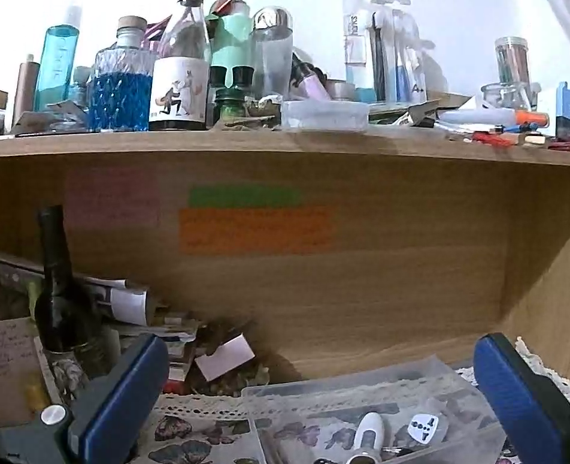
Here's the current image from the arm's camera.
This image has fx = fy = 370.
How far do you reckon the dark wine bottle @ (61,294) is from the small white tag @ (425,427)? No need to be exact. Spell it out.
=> Forty-one centimetres
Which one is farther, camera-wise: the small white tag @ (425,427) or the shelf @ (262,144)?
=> The small white tag
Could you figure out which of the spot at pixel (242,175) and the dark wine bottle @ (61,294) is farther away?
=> The spot at pixel (242,175)
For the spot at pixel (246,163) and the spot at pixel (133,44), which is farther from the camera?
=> The spot at pixel (246,163)
